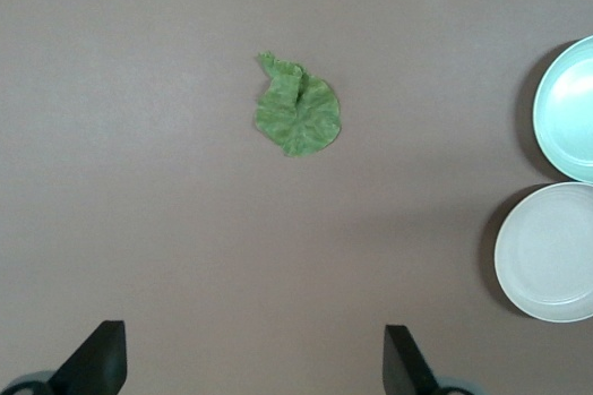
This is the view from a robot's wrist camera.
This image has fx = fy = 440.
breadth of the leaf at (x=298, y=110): 4.2 in
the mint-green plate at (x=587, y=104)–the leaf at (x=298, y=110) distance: 15.3 in
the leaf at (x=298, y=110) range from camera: 23.2 in
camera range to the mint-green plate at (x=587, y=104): 23.0 in
